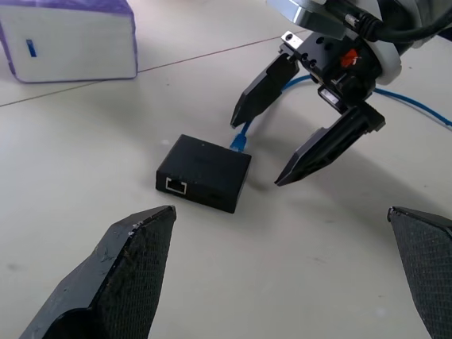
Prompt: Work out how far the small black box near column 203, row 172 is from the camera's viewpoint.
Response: The camera is separated from the small black box near column 203, row 172 by 20.7 centimeters.

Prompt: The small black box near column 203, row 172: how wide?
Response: The small black box near column 203, row 172 measures 5.4 centimeters across.

